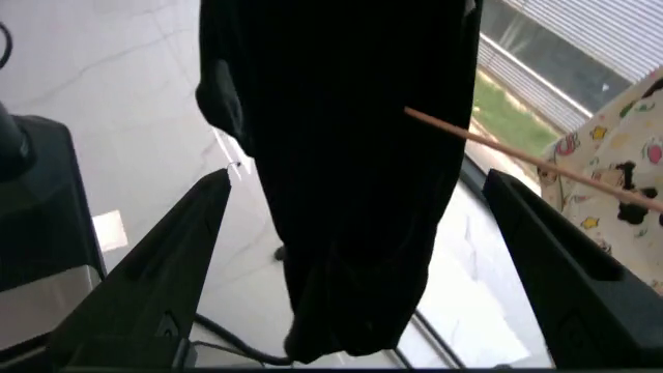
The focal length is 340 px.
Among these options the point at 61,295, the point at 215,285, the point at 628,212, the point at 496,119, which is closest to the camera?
the point at 61,295

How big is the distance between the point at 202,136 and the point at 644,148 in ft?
4.130

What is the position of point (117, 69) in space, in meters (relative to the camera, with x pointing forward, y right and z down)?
(1.423, -0.907, -0.488)

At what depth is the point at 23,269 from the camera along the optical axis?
285 millimetres

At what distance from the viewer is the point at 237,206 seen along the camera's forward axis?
1.169 metres

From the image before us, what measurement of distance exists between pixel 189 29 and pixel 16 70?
0.743 metres

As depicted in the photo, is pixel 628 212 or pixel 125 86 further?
pixel 125 86

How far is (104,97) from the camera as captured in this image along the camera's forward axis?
1.304m

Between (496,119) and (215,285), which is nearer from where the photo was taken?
(215,285)

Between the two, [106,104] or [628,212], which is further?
[106,104]

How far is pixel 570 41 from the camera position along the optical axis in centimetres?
101.3

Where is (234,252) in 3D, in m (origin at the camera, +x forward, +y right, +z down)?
(1.062, -0.299, 0.219)

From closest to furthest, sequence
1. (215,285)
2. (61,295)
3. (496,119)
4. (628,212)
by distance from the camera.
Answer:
(61,295) < (628,212) < (215,285) < (496,119)

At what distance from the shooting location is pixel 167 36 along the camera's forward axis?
1.635m

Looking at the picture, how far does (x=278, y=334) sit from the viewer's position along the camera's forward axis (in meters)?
0.943

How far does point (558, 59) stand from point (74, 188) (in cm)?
130.1

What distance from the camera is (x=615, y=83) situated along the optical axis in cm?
97.0

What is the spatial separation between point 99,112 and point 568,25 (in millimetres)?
1636

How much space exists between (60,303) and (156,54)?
1556 millimetres

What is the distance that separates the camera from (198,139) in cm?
128.0

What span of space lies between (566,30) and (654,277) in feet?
2.946

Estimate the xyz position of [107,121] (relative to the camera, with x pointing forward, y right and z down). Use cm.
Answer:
(123.7, -82.7, -23.0)

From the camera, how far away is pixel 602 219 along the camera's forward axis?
19.88 inches
